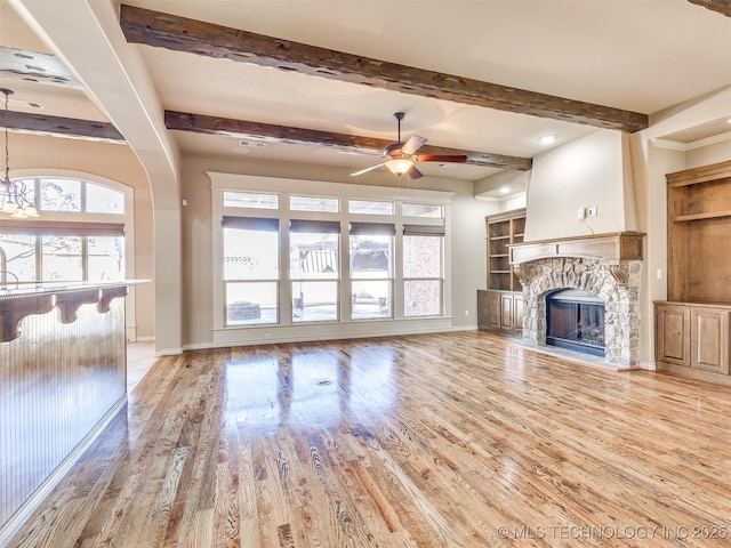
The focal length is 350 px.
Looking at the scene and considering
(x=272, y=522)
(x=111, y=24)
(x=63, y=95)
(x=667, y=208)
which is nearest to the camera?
(x=272, y=522)

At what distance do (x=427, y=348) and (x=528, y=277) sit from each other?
7.35 ft

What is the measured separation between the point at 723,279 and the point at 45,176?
34.0ft

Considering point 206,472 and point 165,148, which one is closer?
point 206,472

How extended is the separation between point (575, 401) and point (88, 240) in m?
8.01

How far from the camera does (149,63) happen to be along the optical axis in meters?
3.30

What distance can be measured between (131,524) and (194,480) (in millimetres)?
411

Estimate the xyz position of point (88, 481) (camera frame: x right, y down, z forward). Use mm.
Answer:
(-1759, 1316, 2227)

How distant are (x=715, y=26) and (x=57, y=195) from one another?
904 centimetres

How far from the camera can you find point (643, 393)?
3729mm

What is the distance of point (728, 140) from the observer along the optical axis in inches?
172

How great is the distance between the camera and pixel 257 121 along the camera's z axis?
472 centimetres

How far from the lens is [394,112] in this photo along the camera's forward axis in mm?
4410

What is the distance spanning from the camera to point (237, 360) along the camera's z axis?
17.1 feet

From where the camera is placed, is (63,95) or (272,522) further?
(63,95)

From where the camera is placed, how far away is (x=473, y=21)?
2787mm

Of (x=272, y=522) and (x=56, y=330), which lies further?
(x=56, y=330)

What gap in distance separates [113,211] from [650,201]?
8.72 metres

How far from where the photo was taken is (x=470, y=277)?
25.8 feet

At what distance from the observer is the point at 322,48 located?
10.2 ft

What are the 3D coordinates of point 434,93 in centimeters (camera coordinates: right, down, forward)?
(71, -186, 361)

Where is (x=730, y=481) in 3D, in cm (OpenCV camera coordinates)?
(224, 127, 215)

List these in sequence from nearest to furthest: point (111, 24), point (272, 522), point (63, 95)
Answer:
point (272, 522) → point (111, 24) → point (63, 95)
